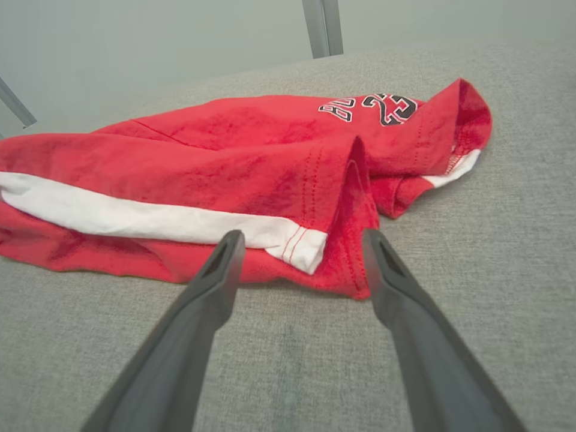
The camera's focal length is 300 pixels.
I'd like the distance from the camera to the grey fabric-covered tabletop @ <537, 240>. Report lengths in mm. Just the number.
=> 137
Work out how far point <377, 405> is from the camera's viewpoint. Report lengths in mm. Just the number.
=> 117
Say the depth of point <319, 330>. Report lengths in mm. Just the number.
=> 139
